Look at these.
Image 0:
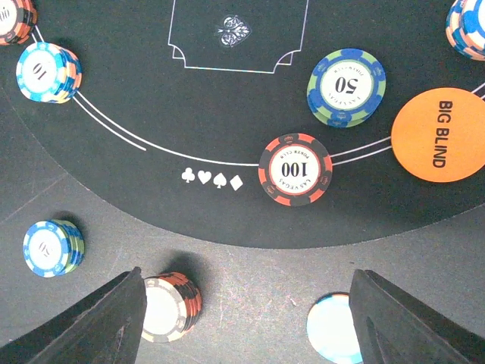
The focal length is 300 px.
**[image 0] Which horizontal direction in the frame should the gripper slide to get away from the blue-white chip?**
Right.

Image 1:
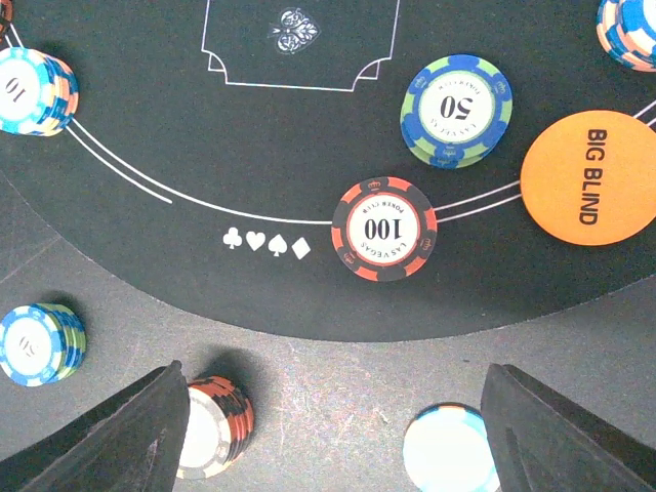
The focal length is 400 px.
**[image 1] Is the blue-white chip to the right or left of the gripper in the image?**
Right.

